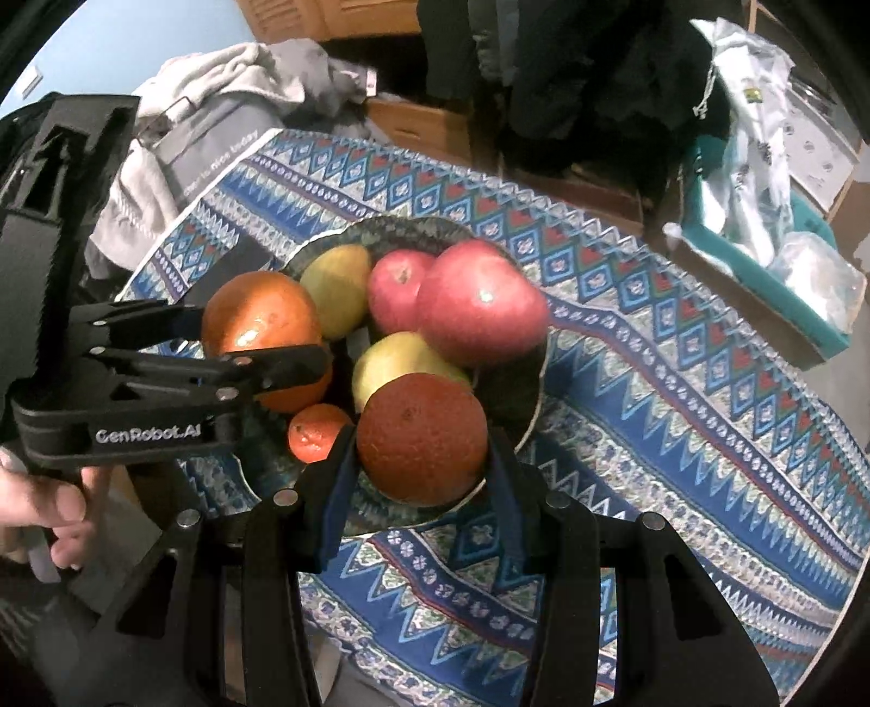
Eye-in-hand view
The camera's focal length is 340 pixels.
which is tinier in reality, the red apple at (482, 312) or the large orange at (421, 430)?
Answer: large orange
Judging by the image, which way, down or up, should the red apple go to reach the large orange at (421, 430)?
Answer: down
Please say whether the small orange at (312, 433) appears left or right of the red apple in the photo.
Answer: left
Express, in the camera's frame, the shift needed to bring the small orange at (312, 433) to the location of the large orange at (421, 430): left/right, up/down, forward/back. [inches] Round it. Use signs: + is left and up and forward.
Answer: (-3, 1, -4)
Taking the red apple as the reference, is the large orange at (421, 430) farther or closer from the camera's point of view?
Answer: closer
